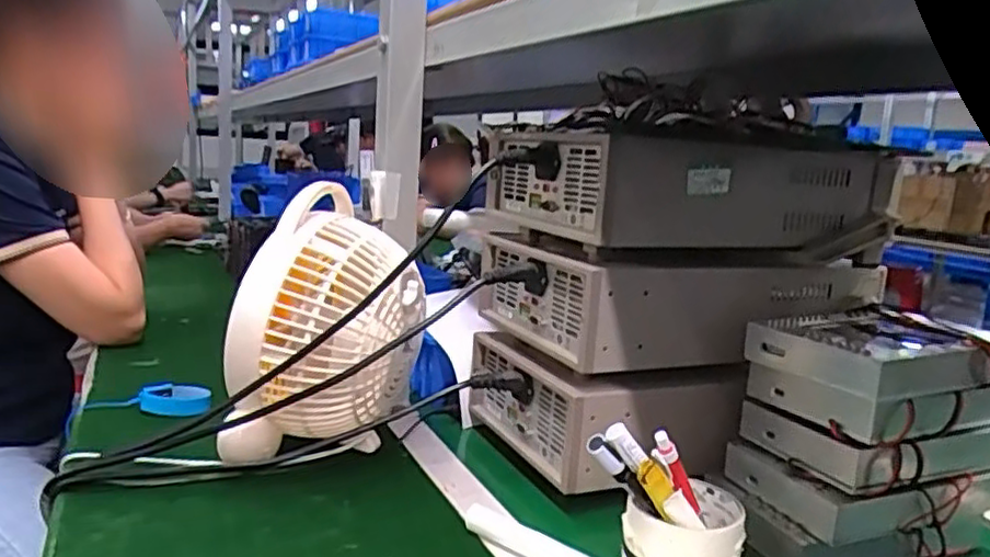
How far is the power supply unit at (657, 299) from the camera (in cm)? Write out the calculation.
Opposite edges: (485, 267), (881, 297)
Physical span ≈ 40.3 cm
Span in the image = √((881 - 485)² + (297 - 267)²) = 397 px
Focal length ≈ 740 px
Depth = focal length · physical span / span in the image = 740 · 40.3 / 397 = 75.1 cm
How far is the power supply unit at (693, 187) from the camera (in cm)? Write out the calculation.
Opposite edges: (494, 182), (896, 205)
Physical span ≈ 39.5 cm
Span in the image = √((896 - 494)² + (205 - 182)²) = 403 px
Depth = focal length · physical span / span in the image = 740 · 39.5 / 403 = 72.5 cm
